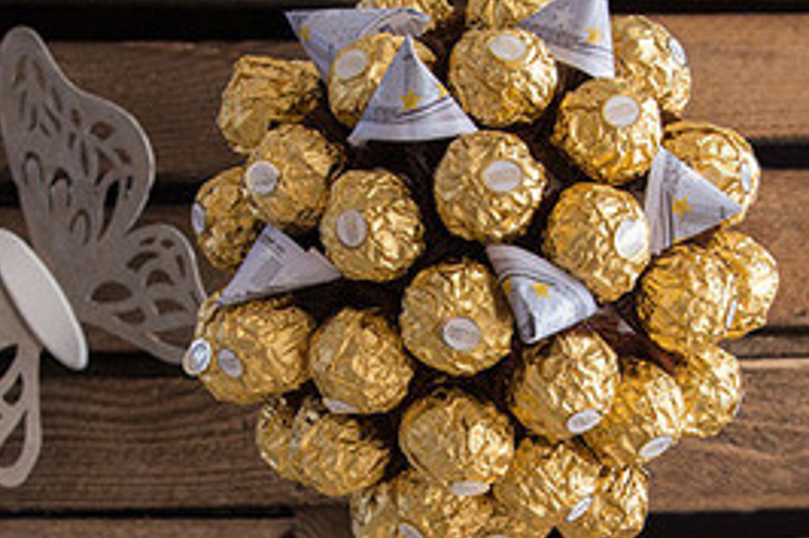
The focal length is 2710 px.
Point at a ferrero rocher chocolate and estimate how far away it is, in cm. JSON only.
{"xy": [250, 348], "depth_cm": 86.4}
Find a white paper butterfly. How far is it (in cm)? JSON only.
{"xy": [28, 284], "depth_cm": 102.1}
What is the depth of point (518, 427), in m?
0.869
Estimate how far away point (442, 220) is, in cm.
85.7
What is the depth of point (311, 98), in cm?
88.3
